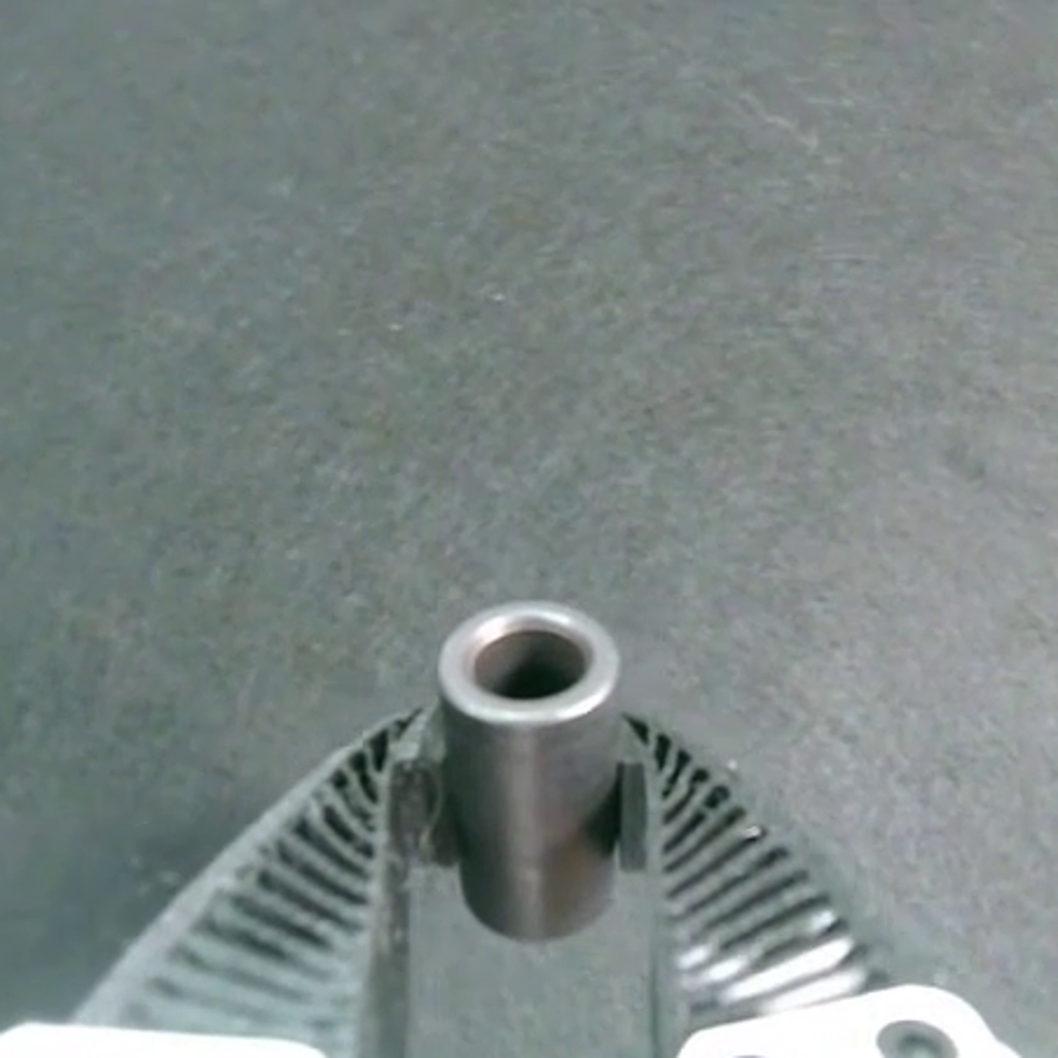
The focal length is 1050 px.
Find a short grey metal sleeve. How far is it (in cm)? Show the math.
Position in the image: (530, 820)
Opposite edges: (445, 771), (616, 771)
Span in the image = 616 − 445 = 171 px
Actual span ≈ 1.9 cm
Depth = focal length × actual span ÷ span in the image = 1050 × 1.9 ÷ 171 = 11.7 cm
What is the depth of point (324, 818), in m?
0.104
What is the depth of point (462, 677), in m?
0.112
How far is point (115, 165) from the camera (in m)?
0.190
